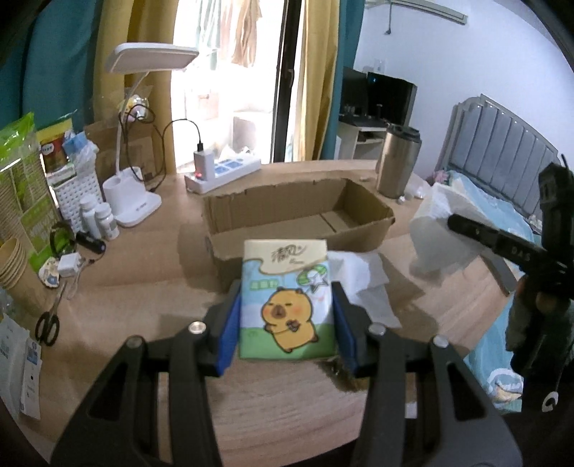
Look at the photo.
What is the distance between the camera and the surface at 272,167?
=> 55.8 centimeters.
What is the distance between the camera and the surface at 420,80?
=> 141.3 centimeters.
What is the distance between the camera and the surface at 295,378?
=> 18.5 centimeters.
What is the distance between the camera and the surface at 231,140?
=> 254.6 centimeters.
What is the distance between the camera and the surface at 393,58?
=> 142.0 centimeters.
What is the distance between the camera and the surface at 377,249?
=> 34.3 centimeters.
